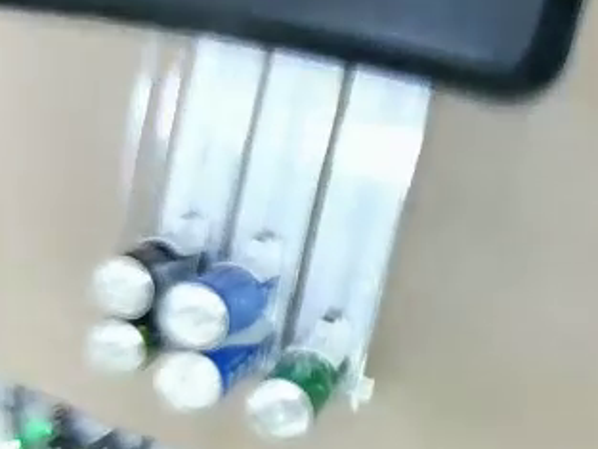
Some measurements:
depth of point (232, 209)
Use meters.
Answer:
Close to 0.634 m.
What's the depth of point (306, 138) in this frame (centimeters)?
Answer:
Approximately 60.6 cm.
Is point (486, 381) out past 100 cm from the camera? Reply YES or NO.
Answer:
NO
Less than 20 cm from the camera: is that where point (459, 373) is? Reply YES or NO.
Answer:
NO
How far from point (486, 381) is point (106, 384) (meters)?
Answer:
Roughly 0.394 m.
